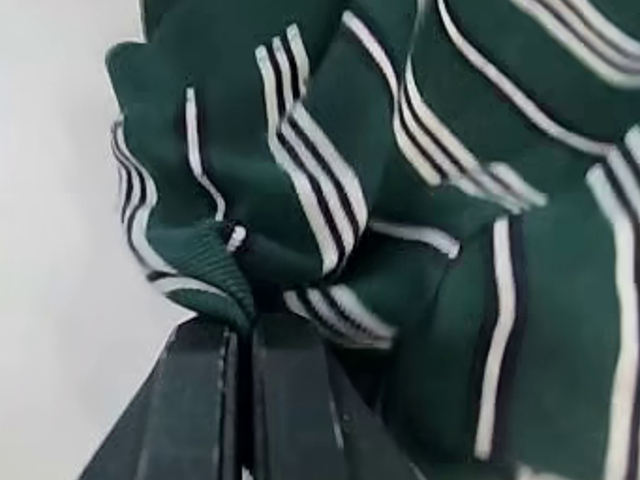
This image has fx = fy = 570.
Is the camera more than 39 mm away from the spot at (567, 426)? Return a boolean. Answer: True
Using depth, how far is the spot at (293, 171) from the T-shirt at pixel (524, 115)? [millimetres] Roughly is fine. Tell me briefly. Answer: Around 42 mm.
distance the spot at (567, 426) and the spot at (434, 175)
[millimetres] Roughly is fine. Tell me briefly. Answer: Best guess: 47 mm.
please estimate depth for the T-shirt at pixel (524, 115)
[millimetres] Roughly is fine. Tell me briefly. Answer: Approximately 113 mm.
